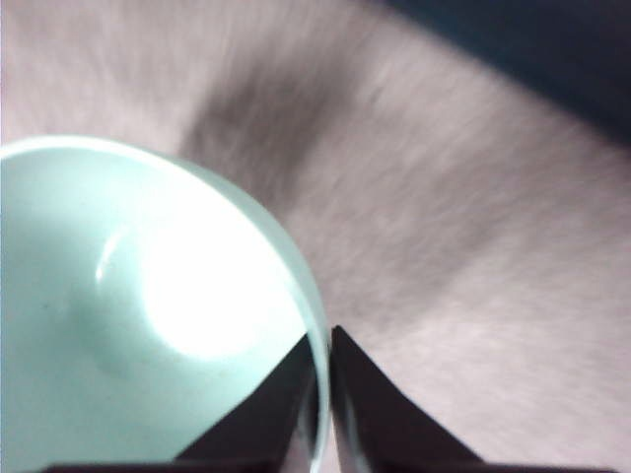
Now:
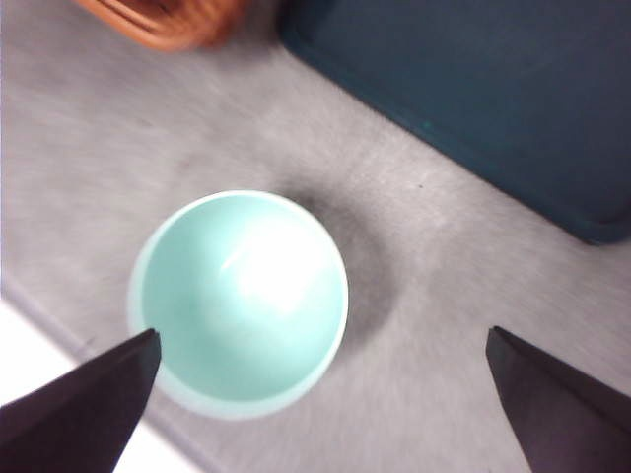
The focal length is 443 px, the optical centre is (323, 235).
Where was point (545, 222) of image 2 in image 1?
[603, 143]
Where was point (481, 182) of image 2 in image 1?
[488, 76]
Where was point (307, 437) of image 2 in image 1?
hidden
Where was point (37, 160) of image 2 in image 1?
out of view
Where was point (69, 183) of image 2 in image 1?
out of view
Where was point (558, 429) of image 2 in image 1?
on the gripper
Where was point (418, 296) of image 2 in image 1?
[383, 274]
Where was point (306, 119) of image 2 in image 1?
out of view
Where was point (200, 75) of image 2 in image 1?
out of view
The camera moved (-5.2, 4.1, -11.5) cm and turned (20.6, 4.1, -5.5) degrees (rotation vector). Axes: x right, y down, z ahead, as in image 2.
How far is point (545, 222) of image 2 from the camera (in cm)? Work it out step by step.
Same point in image 1: (603, 143)
Lens distortion: small
Corrected for the turn = (603, 143) rotated by (-20.6, -4.1, 5.5) degrees = (560, 329)
Parallax in y = 329 - 222 = 107 px
Pixels from centre = 329 - 235 = 94 px
Depth = (focal length * move down - pixels from centre * move ahead) / parallax = (443 * 4.1 - 94 * (-11.5)) / 107 = (1816.3 - (-1081)) / 107 = 2897.3 / 107 = 27.1 cm
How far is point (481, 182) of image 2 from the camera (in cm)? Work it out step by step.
Same point in image 1: (488, 76)
Lens distortion: small
Corrected for the turn = (488, 76) rotated by (-20.6, -4.1, 5.5) degrees = (451, 257)
Parallax in y = 257 - 182 = 75 px
Pixels from centre = 257 - 235 = 22 px
Depth = (focal length * move down - pixels from centre * move ahead) / parallax = (443 * 4.1 - 22 * (-11.5)) / 75 = (1816.3 - (-253)) / 75 = 2069.3 / 75 = 27.6 cm
